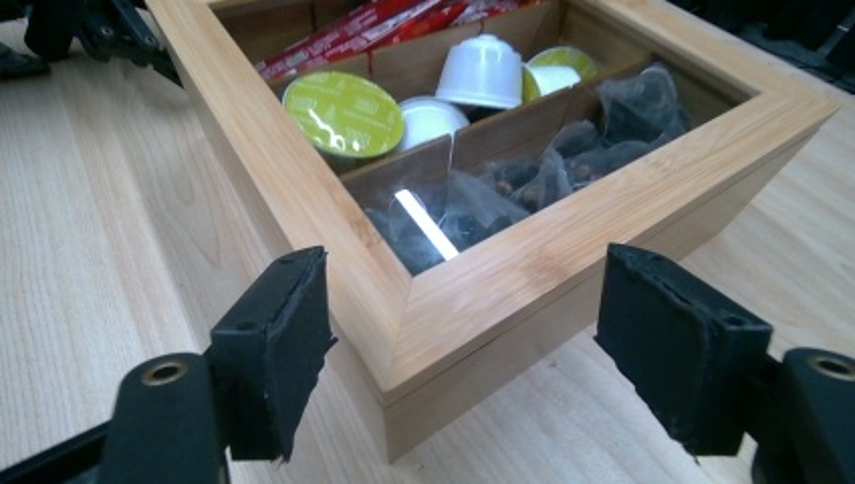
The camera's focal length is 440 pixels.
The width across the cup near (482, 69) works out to 3.9 cm.
